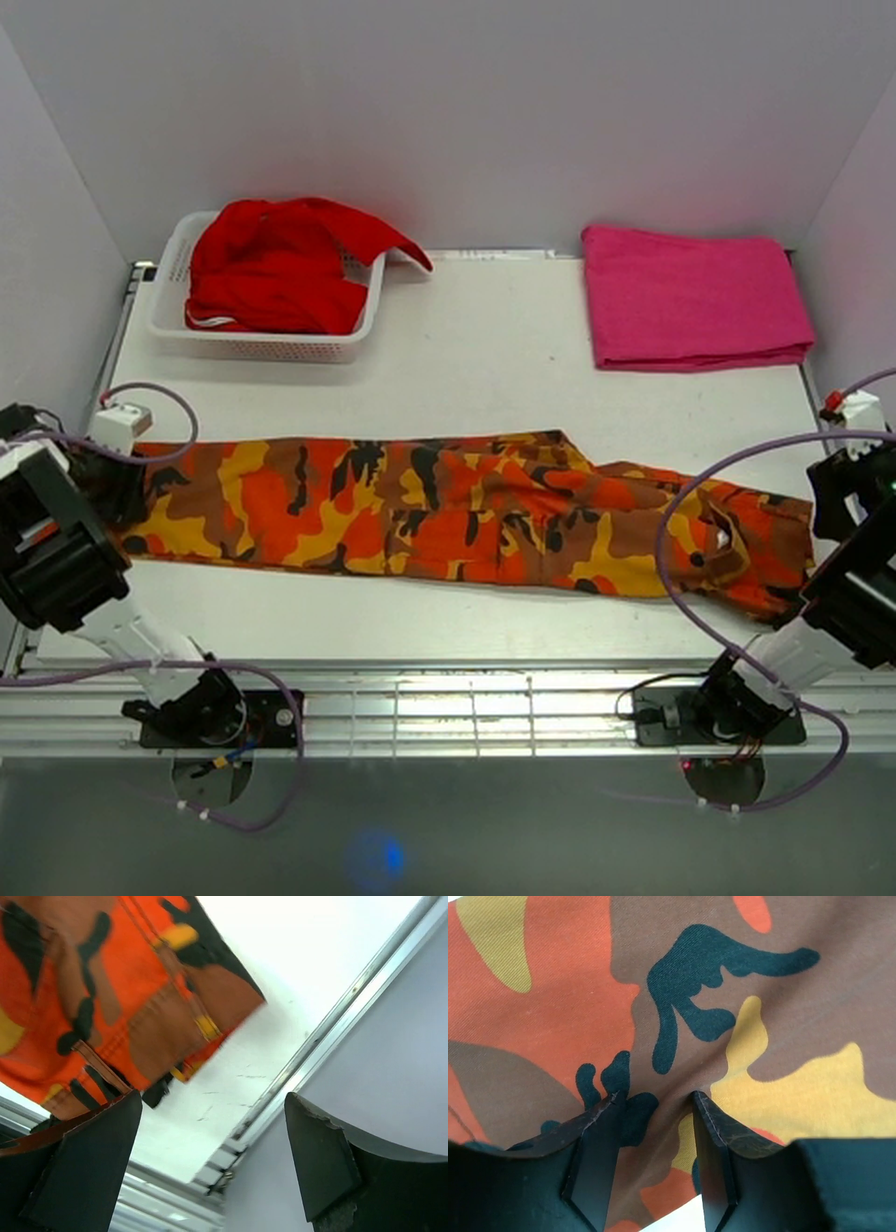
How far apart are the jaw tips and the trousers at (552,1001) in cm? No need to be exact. 7
